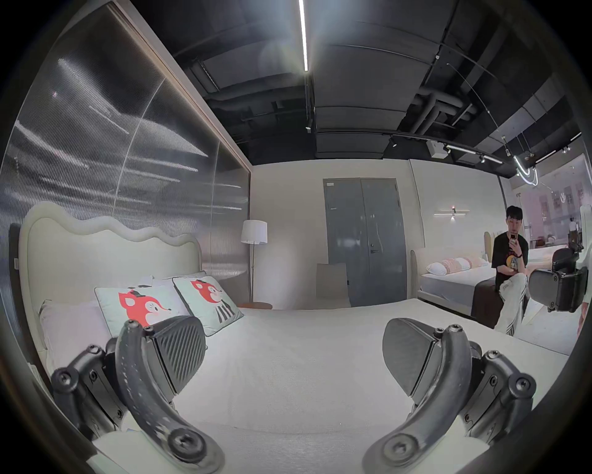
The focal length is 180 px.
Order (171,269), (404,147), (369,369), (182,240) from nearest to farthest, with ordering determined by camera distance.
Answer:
(369,369) < (171,269) < (182,240) < (404,147)

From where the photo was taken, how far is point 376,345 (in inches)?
25.66

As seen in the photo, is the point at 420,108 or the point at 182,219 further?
the point at 420,108

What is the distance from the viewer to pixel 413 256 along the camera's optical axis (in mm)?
2646

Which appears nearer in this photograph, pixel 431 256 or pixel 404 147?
pixel 431 256

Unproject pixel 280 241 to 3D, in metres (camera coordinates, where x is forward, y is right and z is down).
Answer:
(2.994, -0.275, 0.078)

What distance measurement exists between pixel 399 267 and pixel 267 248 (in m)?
2.37

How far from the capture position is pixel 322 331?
88.6 centimetres

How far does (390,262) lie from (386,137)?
2131mm

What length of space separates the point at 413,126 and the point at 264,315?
418.6 cm

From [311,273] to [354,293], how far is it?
32.21 inches

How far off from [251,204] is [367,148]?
7.751 ft

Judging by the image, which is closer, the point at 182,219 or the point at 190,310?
the point at 190,310

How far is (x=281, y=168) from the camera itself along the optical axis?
10.460 feet

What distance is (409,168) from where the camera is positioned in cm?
292.1

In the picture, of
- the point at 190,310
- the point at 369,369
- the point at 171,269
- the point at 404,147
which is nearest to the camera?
the point at 369,369

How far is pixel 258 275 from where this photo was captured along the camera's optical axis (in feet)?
9.62

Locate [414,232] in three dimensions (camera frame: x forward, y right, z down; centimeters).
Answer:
(278.5, 217.9, -8.7)

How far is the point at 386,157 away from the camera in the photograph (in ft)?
9.89

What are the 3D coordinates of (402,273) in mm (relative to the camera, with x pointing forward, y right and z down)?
(2744, 1902, 653)

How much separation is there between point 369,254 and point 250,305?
2.08m

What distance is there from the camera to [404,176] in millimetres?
2916

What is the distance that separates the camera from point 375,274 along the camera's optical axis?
9.185ft
